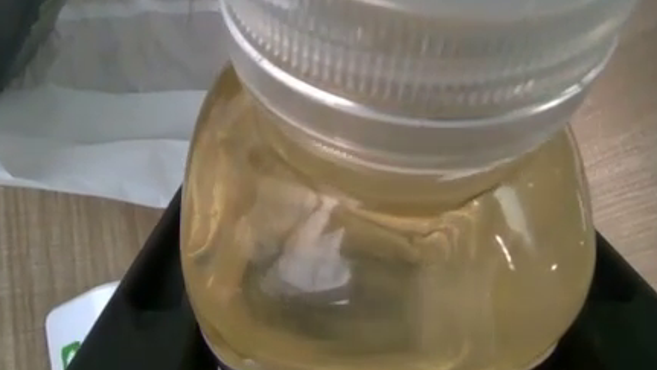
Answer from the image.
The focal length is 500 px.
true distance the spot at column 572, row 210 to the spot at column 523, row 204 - 8 millimeters.
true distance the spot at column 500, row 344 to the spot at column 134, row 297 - 57 millimeters.
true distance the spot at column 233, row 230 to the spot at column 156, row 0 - 276 millimeters.
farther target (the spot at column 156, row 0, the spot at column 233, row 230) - The spot at column 156, row 0.
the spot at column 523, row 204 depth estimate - 76 millimeters.
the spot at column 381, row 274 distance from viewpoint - 72 millimeters.
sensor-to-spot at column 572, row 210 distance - 78 millimeters.
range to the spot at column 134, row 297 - 79 millimeters.
